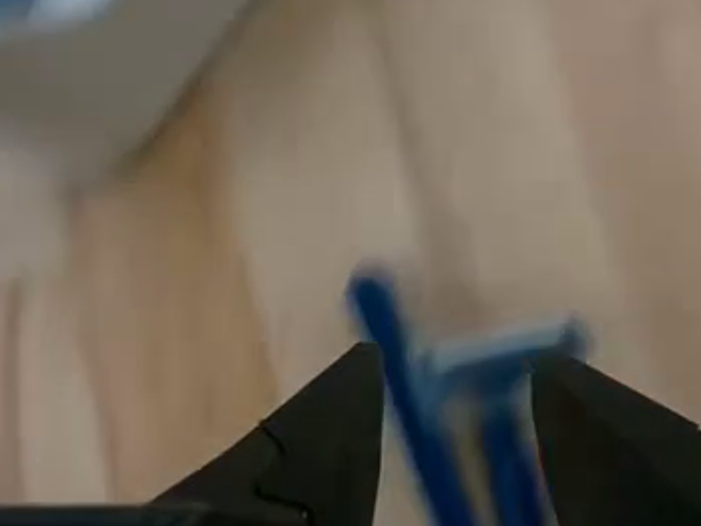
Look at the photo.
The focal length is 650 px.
What is the separation between the fingertips and the blue stick @ x=424, y=444? A rough figure will do. Reply in plain English.

My estimate: 2 inches.

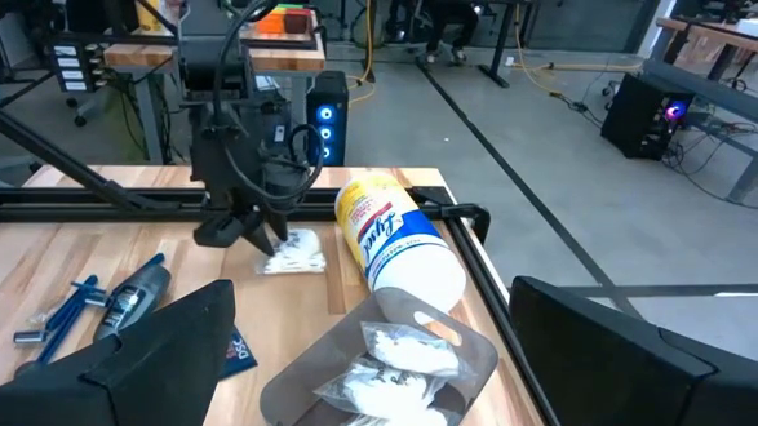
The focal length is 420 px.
What is the separation between the fingertips and the yellow-labelled canister? A rough figure will do. Reply in plain English.

My estimate: 15 inches.

